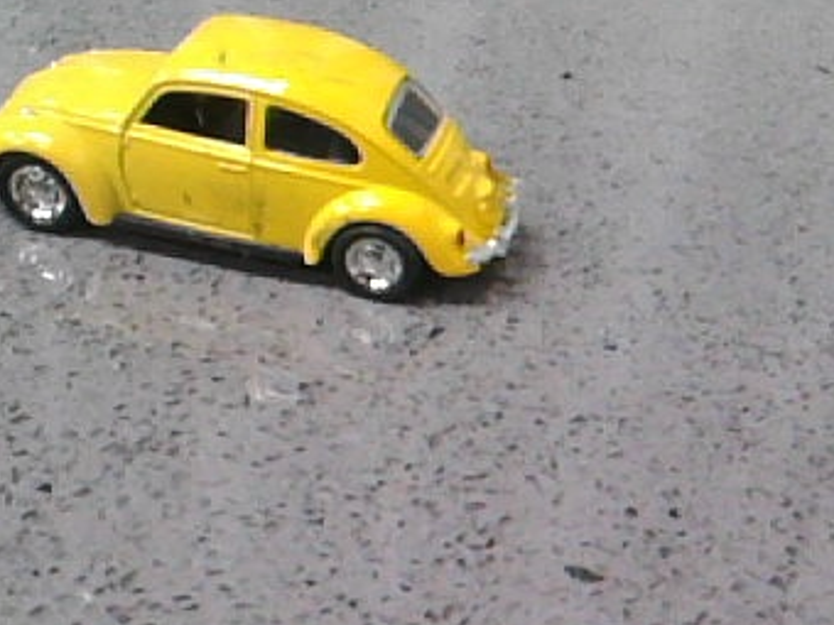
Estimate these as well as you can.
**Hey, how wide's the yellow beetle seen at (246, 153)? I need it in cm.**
5 cm

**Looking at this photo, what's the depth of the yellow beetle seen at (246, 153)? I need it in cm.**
23 cm

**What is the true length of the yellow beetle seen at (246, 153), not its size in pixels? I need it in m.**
0.11 m

